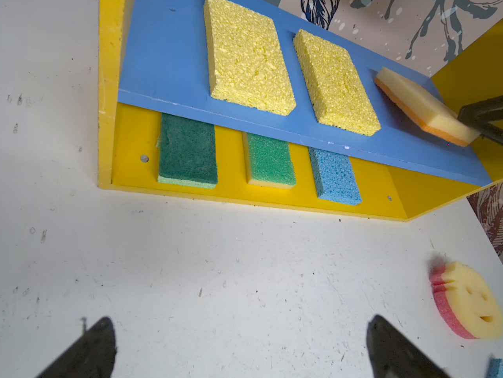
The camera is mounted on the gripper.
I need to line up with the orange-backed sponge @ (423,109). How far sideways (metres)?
0.204 to the right

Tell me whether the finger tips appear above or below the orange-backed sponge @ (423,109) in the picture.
Below

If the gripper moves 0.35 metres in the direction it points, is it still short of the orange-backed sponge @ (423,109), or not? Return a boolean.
False

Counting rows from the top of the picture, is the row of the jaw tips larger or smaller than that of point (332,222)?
Larger

